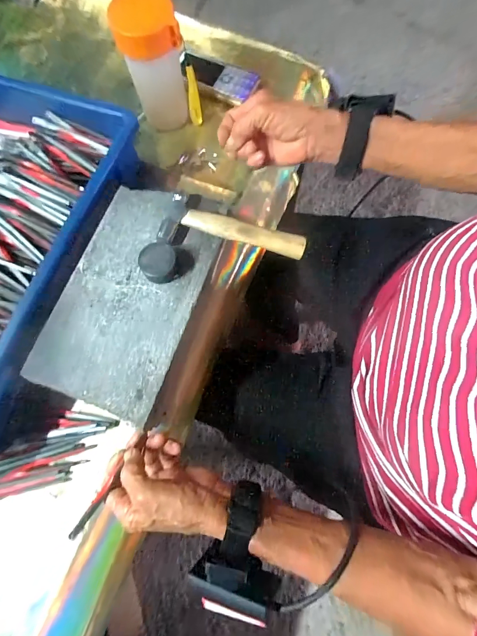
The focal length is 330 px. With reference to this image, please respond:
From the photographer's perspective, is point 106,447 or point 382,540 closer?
point 382,540

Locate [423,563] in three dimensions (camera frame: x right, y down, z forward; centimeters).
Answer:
(13.4, 17.8, 23.9)

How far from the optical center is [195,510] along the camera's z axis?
26.1 centimetres

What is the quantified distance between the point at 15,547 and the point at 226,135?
1.564ft

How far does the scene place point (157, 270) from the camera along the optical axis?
0.322m

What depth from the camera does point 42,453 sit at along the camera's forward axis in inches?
13.23

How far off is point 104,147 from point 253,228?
22.2cm

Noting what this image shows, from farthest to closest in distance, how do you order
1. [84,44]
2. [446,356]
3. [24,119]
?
[84,44] > [24,119] > [446,356]

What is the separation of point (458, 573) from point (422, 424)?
4.28 inches

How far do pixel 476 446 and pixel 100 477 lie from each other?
329 mm

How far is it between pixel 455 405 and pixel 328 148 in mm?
265

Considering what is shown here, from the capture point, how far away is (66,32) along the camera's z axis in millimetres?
509

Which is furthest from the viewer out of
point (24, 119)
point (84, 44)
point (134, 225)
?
point (84, 44)

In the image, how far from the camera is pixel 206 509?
0.862 feet

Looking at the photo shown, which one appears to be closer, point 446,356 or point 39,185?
point 446,356

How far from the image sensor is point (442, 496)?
0.693 feet

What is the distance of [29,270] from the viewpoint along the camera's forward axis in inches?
13.50

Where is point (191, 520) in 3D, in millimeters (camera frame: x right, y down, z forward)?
(-37, 160, 260)

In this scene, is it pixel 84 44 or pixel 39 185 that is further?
pixel 84 44

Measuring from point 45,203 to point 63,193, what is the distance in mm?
23

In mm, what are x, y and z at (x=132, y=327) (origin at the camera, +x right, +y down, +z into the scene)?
(-105, 9, 324)

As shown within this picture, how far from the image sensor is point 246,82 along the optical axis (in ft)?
1.513

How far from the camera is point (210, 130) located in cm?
46.8
